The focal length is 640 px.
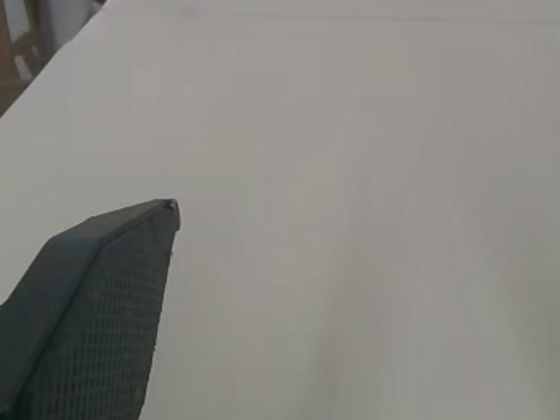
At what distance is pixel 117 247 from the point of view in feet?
0.262

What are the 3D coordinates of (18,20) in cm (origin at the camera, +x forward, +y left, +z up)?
(100.8, 40.8, 29.9)

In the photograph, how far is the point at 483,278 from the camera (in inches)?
9.29

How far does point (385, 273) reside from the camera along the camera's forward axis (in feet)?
0.800

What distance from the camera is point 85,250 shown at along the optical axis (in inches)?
3.00

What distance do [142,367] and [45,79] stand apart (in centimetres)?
33.0

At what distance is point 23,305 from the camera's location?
69 mm

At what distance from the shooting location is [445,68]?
335 mm

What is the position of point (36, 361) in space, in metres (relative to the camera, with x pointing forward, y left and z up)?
(0.062, 0.023, -0.014)

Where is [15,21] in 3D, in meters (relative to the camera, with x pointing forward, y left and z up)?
(1.009, 0.413, 0.297)

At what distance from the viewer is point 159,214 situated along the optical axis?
0.099 meters

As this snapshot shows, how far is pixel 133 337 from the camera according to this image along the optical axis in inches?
3.30

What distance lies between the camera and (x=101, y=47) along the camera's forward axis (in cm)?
39.6
